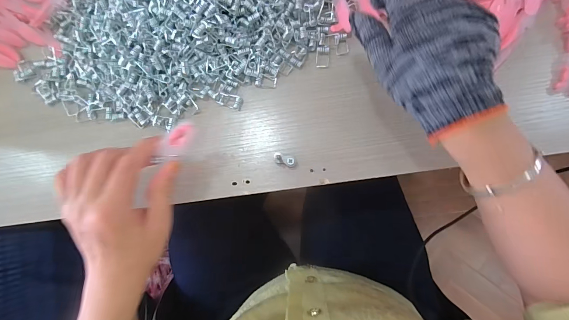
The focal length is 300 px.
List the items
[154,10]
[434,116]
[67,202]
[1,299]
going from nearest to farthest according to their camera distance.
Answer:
1. [434,116]
2. [67,202]
3. [154,10]
4. [1,299]

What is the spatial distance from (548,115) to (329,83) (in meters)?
0.227

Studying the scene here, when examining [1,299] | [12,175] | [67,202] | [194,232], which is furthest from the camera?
[1,299]

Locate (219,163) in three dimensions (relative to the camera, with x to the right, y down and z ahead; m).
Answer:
(-0.072, 0.003, 0.323)

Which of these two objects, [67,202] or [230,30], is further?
[230,30]

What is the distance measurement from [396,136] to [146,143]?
0.243m

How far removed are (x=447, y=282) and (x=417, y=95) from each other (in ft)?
3.310

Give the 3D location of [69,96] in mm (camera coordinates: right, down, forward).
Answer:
(-244, -72, 335)

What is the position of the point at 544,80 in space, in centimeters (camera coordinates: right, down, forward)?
(27.1, -8.2, 30.7)

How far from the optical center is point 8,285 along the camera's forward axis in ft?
2.881

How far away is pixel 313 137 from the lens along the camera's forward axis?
319 mm

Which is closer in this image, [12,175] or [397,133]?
[397,133]

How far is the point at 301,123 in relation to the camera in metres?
0.322

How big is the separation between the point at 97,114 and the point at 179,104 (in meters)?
0.097

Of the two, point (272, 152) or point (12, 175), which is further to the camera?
point (12, 175)

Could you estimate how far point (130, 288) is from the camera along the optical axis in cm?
26.2

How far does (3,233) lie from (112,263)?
3.153 ft

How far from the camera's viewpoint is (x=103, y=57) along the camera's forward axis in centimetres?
31.9

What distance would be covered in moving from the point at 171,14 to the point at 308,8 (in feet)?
0.462

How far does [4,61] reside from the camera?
1.126 feet

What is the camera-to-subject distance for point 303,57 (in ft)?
1.062

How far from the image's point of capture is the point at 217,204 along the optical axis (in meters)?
0.528

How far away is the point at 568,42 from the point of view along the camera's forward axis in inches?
11.79
